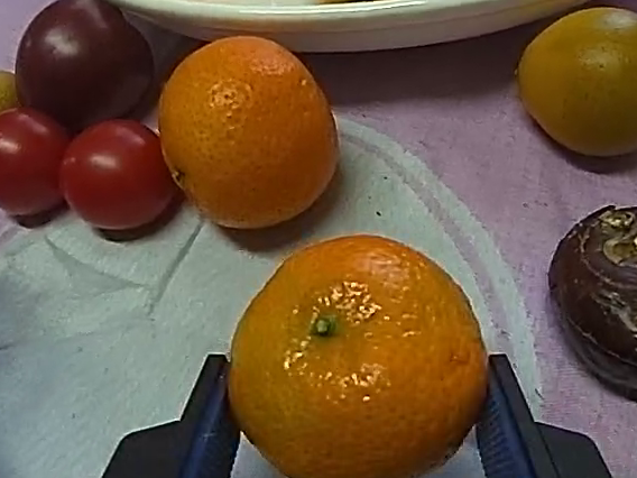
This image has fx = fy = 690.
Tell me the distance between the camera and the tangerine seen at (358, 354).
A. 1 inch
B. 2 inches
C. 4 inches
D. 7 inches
C
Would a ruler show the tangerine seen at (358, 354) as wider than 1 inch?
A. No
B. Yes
B
